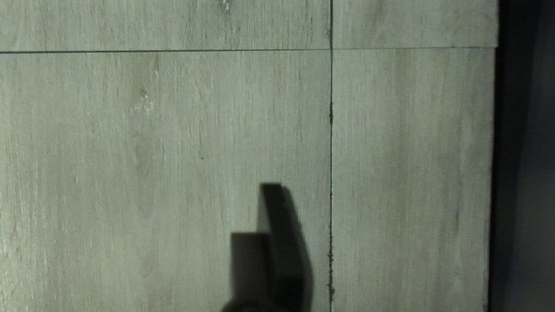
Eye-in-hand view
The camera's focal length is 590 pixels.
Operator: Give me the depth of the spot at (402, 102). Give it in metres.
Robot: 0.552 metres
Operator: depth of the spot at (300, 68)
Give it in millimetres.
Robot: 520 millimetres
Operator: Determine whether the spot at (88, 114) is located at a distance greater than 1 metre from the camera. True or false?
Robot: false
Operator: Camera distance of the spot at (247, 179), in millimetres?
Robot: 514 millimetres
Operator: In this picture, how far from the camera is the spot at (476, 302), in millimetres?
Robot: 594 millimetres
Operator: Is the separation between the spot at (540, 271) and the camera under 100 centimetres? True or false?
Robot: true
